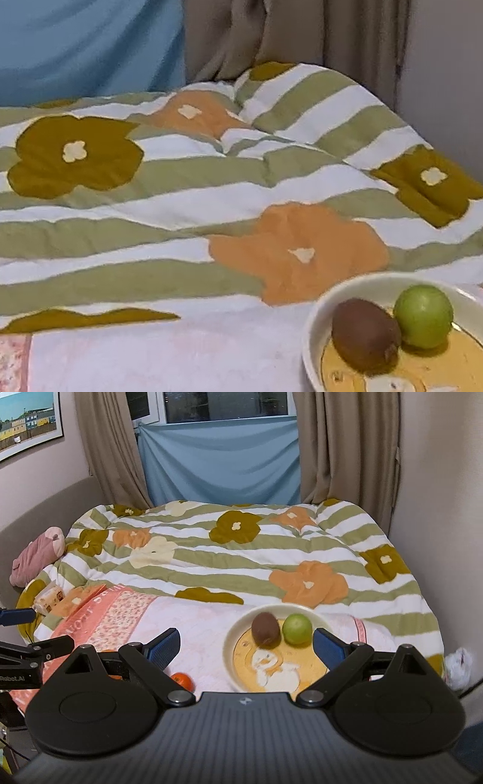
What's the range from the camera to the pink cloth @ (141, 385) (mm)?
399
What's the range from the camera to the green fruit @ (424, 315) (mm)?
428
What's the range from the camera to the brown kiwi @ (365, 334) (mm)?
416
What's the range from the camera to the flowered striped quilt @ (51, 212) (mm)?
897
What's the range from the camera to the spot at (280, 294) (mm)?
778
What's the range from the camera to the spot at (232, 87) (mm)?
1419
